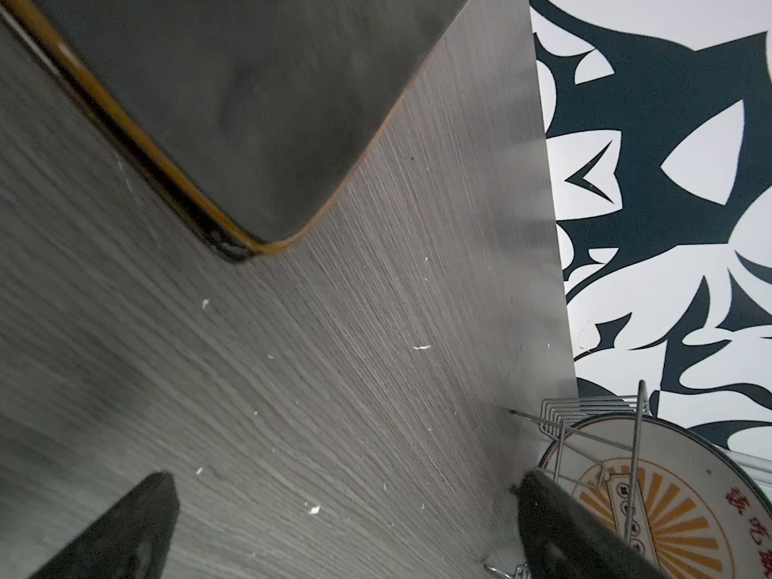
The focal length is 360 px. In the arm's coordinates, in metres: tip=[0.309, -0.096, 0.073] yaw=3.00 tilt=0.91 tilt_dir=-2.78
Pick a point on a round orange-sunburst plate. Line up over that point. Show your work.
Round orange-sunburst plate: at (710, 532)
Spot straight below the gripper: (215, 426)
Error right in the image ~ 0.324 m
Error up in the image ~ -0.144 m
Image right, in the arm's axes = (cos(yaw), sin(yaw)) = (cos(3.00), sin(3.00)) = (-0.990, 0.141)
Image up, in the arm's axes = (-sin(yaw), cos(yaw)) = (-0.141, -0.990)
Move = error right * image right + error up * image up = 0.324 * (-0.990, 0.141) + (-0.144) * (-0.141, -0.990) = (-0.300, 0.188) m
Target = tip + move = (0.309, -0.096) + (-0.300, 0.188) = (0.009, 0.092) m
Length of the move = sqrt((-0.300)**2 + 0.188**2) = 0.354 m
Lined up already (within 0.02 m)? 0.354 >= 0.02, so no
